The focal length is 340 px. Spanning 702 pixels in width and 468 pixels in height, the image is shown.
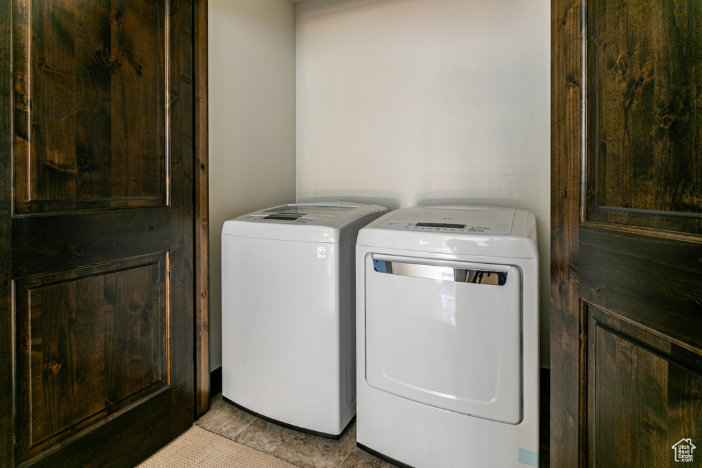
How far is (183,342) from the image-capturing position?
1.60 meters

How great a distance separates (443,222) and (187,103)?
1272 millimetres

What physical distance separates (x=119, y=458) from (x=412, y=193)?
6.08 feet

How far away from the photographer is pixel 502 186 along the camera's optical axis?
186 cm

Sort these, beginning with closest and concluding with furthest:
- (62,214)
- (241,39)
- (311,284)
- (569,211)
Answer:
1. (569,211)
2. (62,214)
3. (311,284)
4. (241,39)

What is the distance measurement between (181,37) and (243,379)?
1617mm

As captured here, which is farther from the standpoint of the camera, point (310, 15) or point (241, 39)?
point (310, 15)

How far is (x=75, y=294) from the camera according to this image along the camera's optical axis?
3.90 feet

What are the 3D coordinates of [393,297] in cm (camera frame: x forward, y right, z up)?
(134, 17, -25)

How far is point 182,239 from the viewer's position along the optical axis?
1.59 meters

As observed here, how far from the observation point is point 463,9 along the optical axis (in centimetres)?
189

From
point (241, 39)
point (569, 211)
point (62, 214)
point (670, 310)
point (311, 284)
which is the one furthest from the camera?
point (241, 39)

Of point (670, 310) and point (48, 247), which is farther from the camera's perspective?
point (48, 247)

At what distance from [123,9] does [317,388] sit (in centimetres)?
170

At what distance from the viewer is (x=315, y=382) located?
1492 mm

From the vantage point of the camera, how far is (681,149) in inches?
25.0

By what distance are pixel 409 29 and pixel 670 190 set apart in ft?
5.96

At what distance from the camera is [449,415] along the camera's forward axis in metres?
1.25

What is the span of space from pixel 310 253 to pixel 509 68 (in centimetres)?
143

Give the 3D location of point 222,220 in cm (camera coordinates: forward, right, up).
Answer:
(186, -70, 7)

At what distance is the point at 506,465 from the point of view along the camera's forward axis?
1.18 m

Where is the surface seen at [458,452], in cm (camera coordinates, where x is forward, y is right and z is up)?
(125, 39, -80)

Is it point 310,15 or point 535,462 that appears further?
point 310,15
